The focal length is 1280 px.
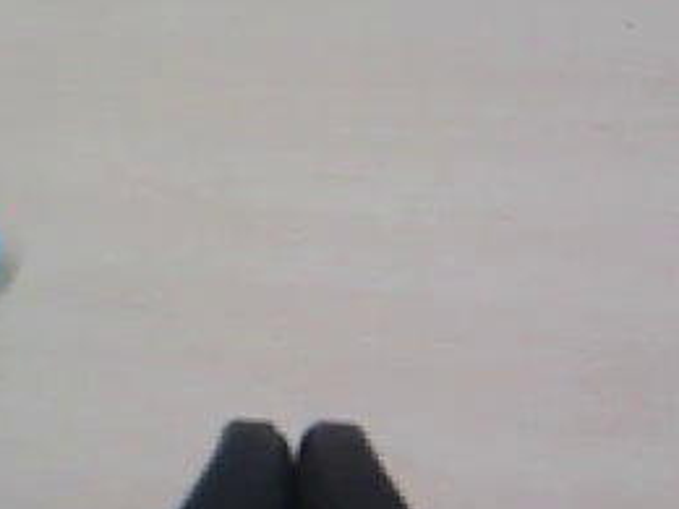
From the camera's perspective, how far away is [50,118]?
507 millimetres

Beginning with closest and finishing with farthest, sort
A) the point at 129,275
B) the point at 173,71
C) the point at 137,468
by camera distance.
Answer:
1. the point at 137,468
2. the point at 129,275
3. the point at 173,71

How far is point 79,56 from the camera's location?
1.798 ft

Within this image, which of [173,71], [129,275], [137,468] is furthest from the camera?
[173,71]

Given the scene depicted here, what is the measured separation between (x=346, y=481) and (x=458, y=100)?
42.5 cm

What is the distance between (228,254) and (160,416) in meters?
0.079

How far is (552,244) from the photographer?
44.3 centimetres

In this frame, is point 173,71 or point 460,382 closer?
point 460,382

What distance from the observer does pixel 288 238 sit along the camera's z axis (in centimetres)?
44.4

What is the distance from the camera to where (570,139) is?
1.629 ft

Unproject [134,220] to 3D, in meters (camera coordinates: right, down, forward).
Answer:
(-0.073, -0.012, 0.451)

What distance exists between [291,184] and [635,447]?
16.3 centimetres

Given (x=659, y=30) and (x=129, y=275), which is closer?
(x=129, y=275)

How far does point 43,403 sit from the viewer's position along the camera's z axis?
0.380m

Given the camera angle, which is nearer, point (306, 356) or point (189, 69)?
point (306, 356)

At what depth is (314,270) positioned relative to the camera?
1.414ft

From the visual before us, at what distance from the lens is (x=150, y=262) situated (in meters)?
0.432

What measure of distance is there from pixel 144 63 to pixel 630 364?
251 millimetres

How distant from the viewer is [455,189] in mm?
469

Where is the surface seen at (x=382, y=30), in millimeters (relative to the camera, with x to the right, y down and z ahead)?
(19, -100, 567)

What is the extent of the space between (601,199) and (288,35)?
17.1cm

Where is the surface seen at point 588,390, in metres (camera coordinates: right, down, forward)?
(0.073, 0.040, 0.387)

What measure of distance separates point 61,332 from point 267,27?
21.6 centimetres
